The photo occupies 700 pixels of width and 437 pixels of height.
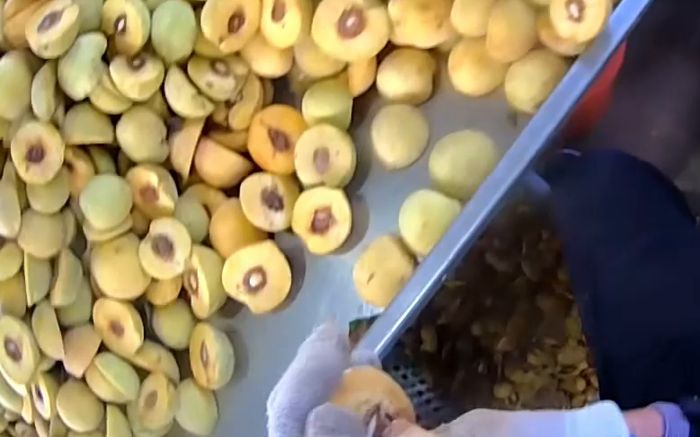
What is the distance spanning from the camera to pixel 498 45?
477 millimetres

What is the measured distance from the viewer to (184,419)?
0.618m

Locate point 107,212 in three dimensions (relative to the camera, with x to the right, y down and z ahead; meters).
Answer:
(-0.264, 0.008, 0.559)

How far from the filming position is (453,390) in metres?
0.810

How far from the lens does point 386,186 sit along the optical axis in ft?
1.859

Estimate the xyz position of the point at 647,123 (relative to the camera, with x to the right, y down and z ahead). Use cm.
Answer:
(46.7, -14.2, 77.5)

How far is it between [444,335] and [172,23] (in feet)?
1.914

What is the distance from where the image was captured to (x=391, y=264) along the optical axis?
0.517 m

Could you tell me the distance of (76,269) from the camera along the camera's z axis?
579 mm

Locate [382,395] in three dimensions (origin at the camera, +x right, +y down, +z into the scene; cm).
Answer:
(1.3, 10.2, 30.9)

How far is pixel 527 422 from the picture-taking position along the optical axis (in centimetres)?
28.0

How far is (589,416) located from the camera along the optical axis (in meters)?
0.270

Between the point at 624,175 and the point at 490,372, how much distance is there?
17.80 inches

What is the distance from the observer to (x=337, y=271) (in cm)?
58.2
